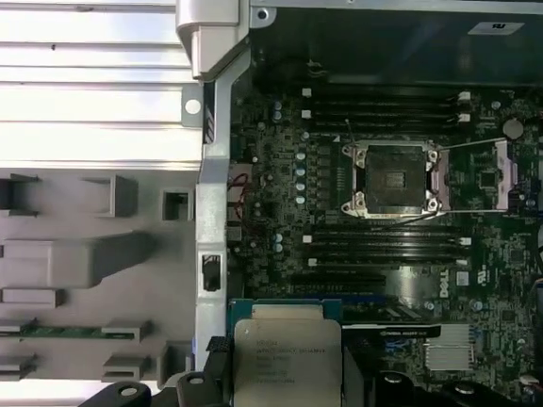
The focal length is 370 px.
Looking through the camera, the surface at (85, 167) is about 37 centimetres away.
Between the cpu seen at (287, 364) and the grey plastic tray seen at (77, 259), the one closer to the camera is the cpu.
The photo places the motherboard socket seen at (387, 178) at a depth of 36 centimetres.
